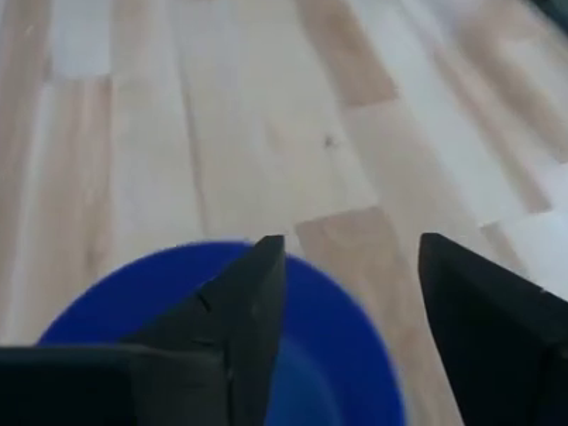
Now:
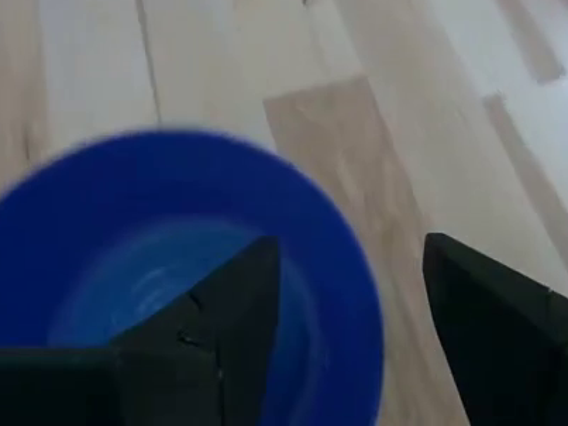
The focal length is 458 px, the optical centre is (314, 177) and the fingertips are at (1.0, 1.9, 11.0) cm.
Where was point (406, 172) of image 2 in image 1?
[418, 287]
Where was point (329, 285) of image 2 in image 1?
[353, 381]
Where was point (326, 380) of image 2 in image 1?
out of view
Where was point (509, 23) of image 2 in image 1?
[501, 164]
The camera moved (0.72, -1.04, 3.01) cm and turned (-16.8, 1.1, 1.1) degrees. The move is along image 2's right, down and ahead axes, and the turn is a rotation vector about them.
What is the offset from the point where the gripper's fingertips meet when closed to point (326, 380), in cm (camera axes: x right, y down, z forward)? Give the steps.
Same point in image 1: out of view, so can't triangulate
Depth ≈ 14.1 cm
Right of the camera = (x - centre x) * depth / focal length = (326 - 314) * 14.1 / 458 = 0.4 cm
Down from the camera = (y - centre y) * depth / focal length = (380 - 177) * 14.1 / 458 = 6.2 cm
From the fingertips = (right, down, depth) - fingertips = (0.4, 6.2, 14.1) - (1.0, 1.9, 11.0) = (-0.6, 4.3, 3.1) cm
Would closing now pinch that exact spot? no
